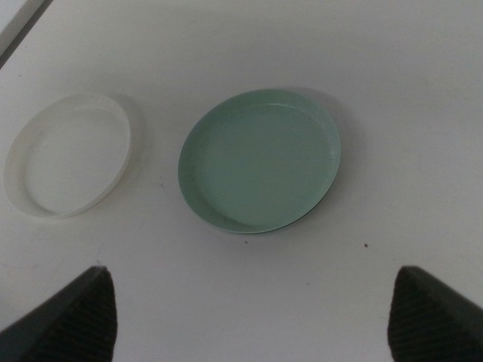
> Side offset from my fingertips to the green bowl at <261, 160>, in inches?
1.1in right
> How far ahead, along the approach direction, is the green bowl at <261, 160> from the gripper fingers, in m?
0.401m
